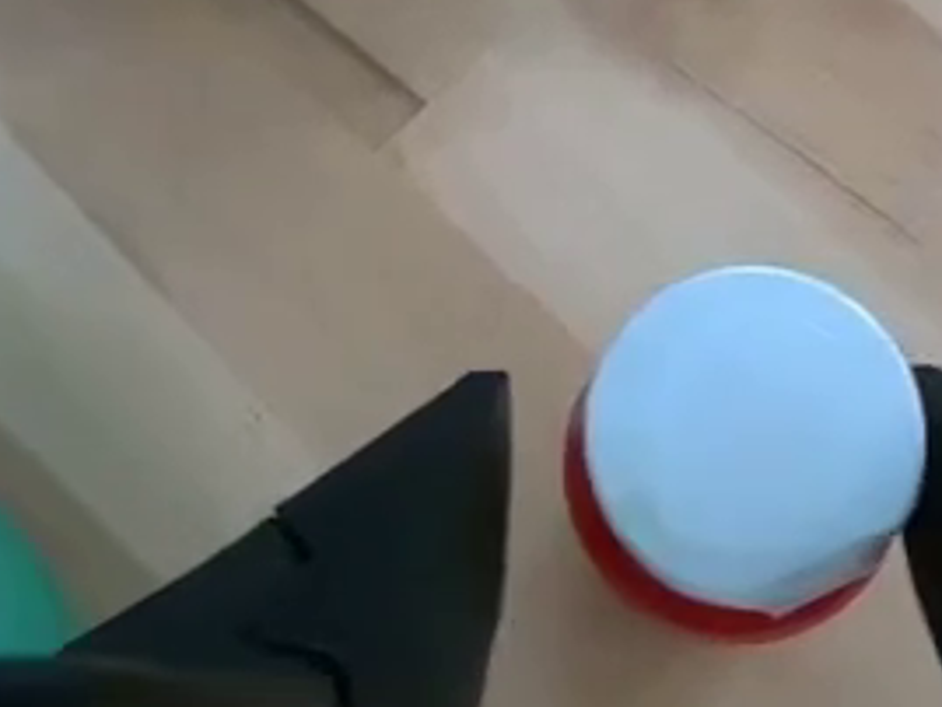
Could you tell me whether the small red paint bottle at 751,470 would fit into a gap 6 centimetres wide? Return JSON.
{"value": true}
Depth estimate for the small red paint bottle at 751,470, please. [centimetres] Return JSON.
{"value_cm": 8.7}
